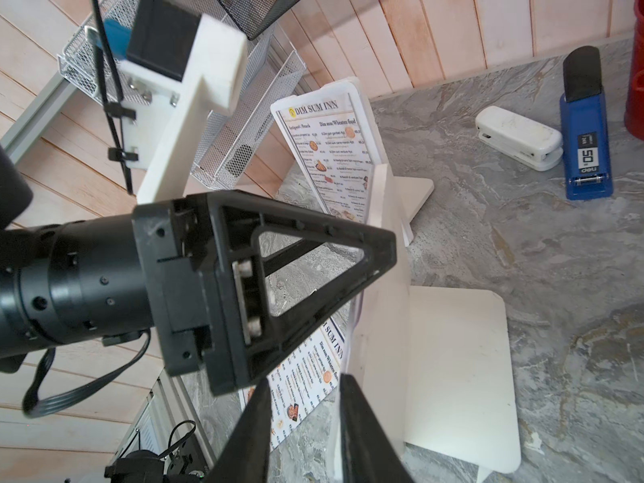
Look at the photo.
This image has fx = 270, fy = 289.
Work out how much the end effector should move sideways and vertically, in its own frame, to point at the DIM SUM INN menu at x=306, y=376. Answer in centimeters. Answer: Move 0.5 cm to the left and 25.5 cm down.
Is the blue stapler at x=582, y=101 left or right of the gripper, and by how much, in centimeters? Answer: 27.7 cm to the right, roughly.
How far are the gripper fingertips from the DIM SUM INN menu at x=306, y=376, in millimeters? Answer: Close to 327 mm.
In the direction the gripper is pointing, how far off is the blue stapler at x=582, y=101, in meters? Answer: I'd say 0.243 m.
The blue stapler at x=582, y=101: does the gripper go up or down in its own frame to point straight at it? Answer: In the tool frame, the vertical direction toward the blue stapler at x=582, y=101 is up.
